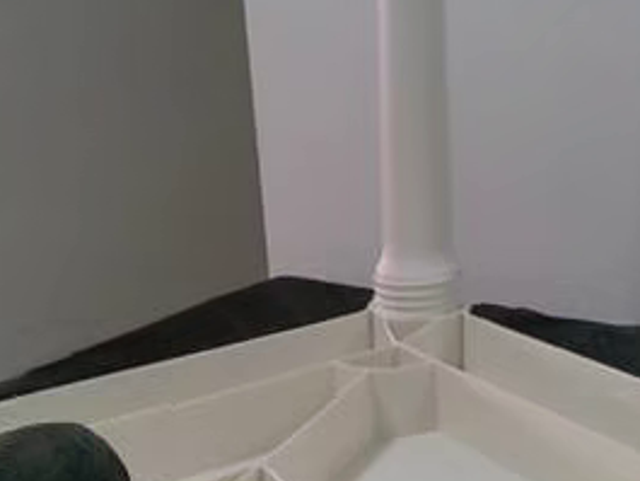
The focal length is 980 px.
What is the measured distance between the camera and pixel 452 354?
0.487 metres

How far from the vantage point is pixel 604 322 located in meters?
0.590

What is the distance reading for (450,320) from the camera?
1.609 feet

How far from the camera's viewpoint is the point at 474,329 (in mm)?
480

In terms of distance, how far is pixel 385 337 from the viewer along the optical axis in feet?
1.598

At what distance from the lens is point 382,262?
0.508 m
